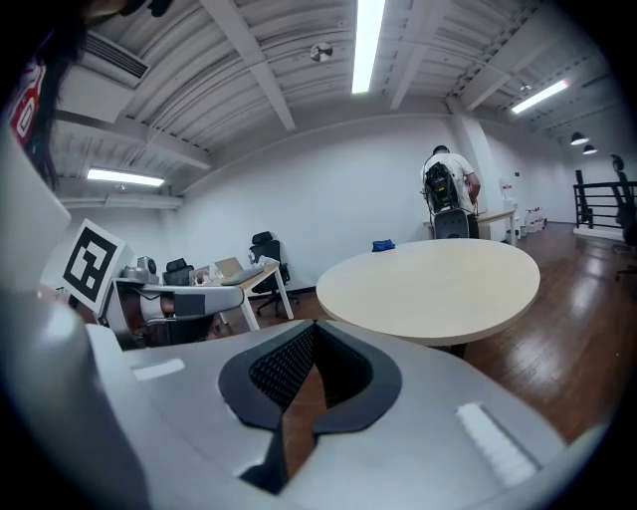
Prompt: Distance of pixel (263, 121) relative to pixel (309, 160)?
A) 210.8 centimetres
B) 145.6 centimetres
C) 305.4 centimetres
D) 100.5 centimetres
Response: D) 100.5 centimetres

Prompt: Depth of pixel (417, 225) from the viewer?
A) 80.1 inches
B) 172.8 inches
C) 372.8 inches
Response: A) 80.1 inches

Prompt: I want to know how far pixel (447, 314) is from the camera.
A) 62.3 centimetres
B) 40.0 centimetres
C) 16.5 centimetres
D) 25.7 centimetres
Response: D) 25.7 centimetres

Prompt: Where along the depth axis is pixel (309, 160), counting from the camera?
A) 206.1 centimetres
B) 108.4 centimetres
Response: A) 206.1 centimetres

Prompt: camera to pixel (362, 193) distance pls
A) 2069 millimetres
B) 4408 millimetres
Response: A) 2069 millimetres

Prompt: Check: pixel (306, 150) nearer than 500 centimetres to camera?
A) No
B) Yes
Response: B) Yes

